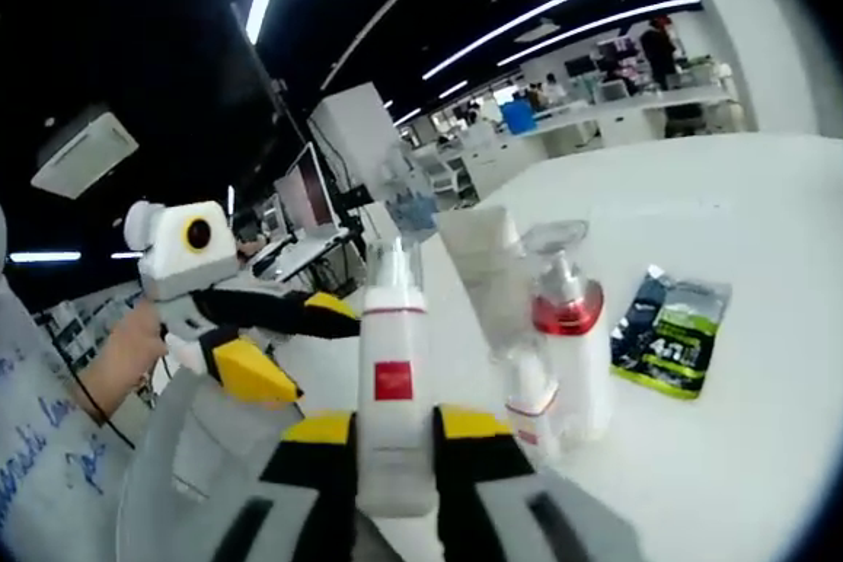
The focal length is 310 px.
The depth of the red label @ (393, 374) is 11 centimeters.
